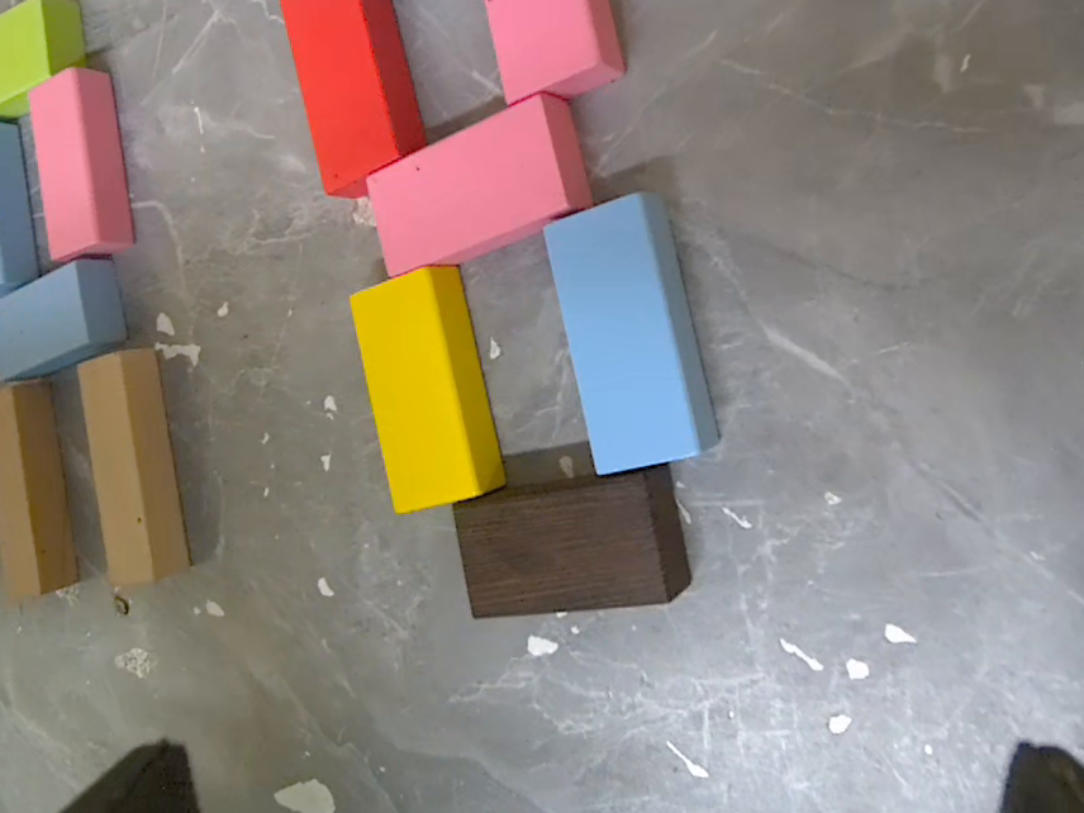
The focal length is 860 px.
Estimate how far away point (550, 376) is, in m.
0.233
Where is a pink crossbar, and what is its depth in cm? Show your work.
Position in the image: (479, 184)
Opposite edges: (380, 239), (579, 141)
Apparent size = sqrt((579 - 380)^2 + (239 - 141)^2) = 222 px
True size ≈ 6.2 cm
Depth = focal length * true size / apparent size = 860 * 6.2 / 222 = 24.0 cm
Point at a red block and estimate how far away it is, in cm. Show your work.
Position in the image: (348, 67)
Opposite edges: (301, 85), (406, 58)
Apparent size = sqrt((406 - 301)^2 + (85 - 58)^2) = 108 px
True size ≈ 3.2 cm
Depth = focal length * true size / apparent size = 860 * 3.2 / 108 = 25.5 cm
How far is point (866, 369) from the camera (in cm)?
19.5
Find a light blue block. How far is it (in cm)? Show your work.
Position in the image: (630, 340)
Opposite edges: (569, 346), (692, 319)
Apparent size = sqrt((692 - 569)^2 + (346 - 319)^2) = 126 px
True size ≈ 3.1 cm
Depth = focal length * true size / apparent size = 860 * 3.1 / 126 = 21.2 cm
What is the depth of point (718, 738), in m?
0.214
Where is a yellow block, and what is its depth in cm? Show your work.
Position in the image: (426, 389)
Opposite edges: (370, 401), (482, 376)
Apparent size = sqrt((482 - 370)^2 + (401 - 376)^2) = 115 px
True size ≈ 3.3 cm
Depth = focal length * true size / apparent size = 860 * 3.3 / 115 = 24.7 cm
